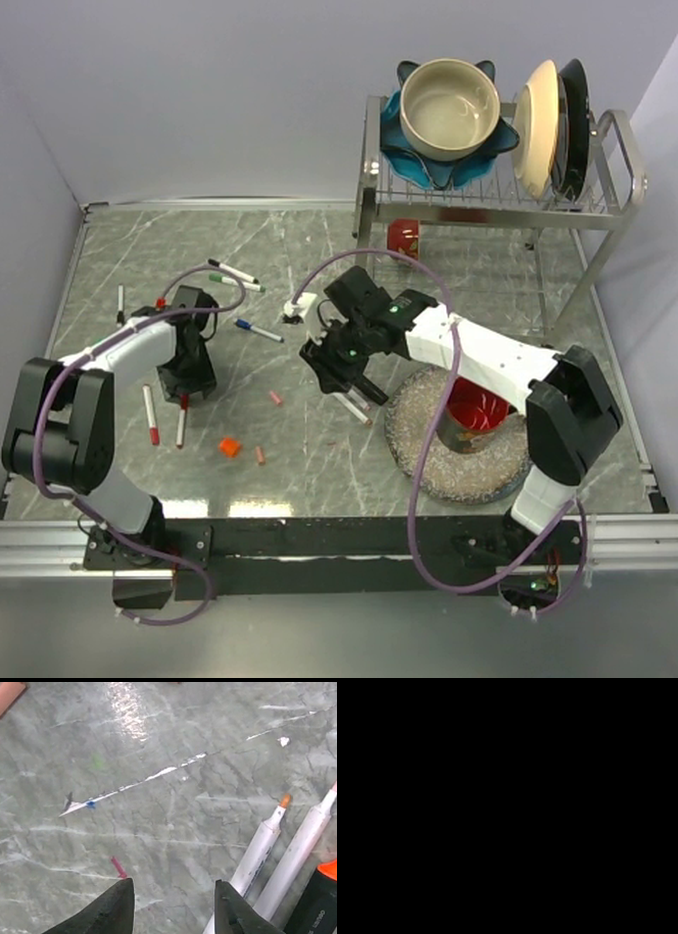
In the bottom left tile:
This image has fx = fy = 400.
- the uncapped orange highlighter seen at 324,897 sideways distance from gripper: Right by 8.4 centimeters.
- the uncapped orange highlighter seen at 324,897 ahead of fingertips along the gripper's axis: 4.1 centimeters.
